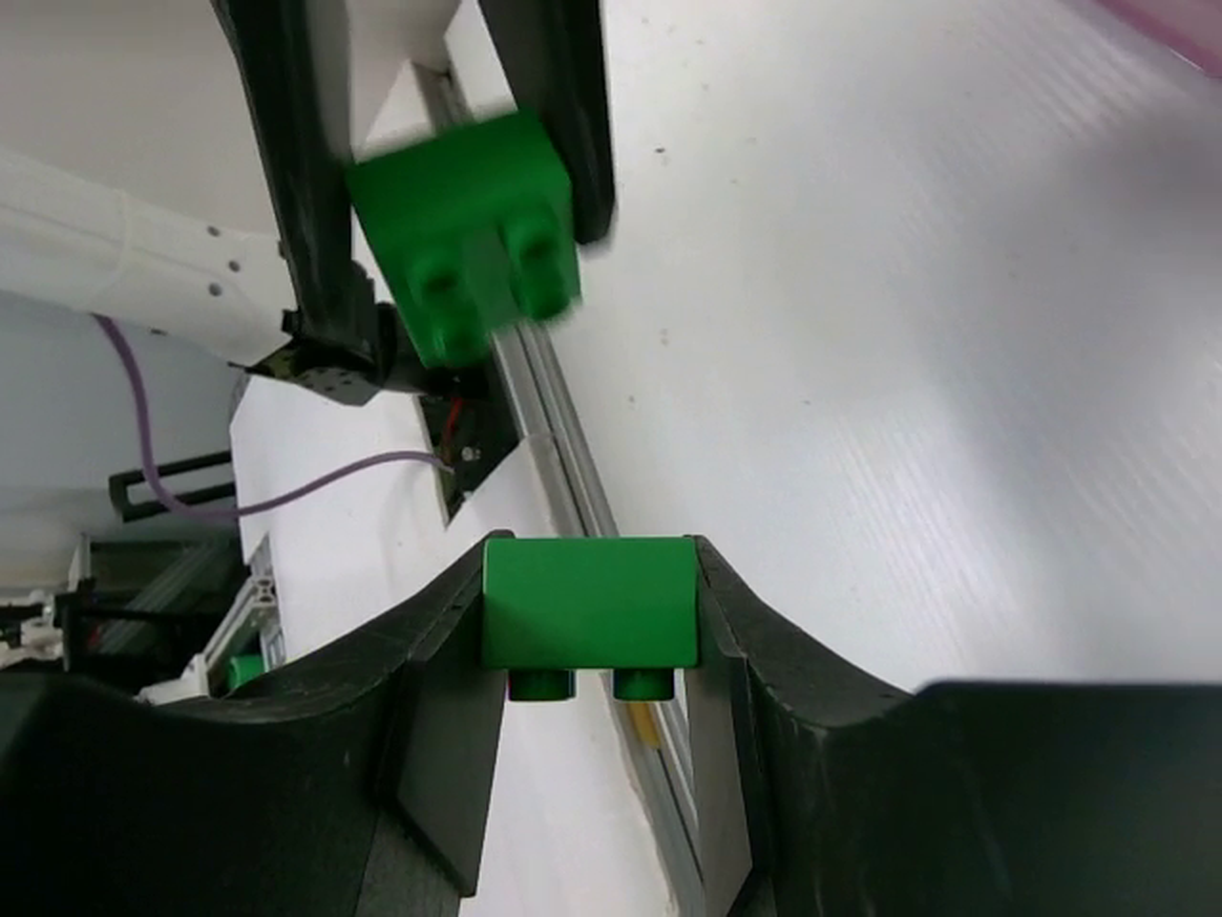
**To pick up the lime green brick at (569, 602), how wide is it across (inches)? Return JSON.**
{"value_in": 0.7}

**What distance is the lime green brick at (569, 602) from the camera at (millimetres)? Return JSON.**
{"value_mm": 108}

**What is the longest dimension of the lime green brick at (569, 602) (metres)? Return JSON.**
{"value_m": 0.030}

